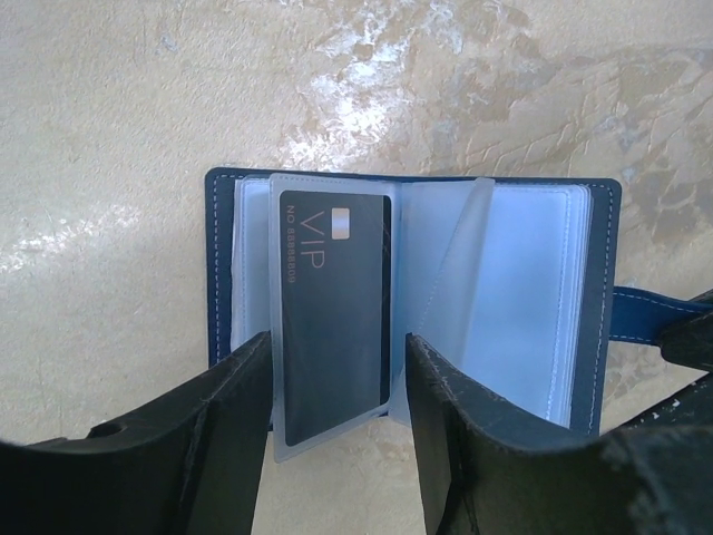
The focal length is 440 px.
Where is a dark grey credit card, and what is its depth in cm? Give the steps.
Position in the image: (335, 234)
Edge pixels: (335, 193), (335, 426)
Apparent size = 426 - 193 = 233 px
Physical size ≈ 8.5 cm
Distance from the camera = focal length × physical size / apparent size = 440 × 8.5 / 233 = 16.1 cm
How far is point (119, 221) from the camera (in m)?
0.156
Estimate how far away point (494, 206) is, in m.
0.165
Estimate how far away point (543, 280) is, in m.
0.161
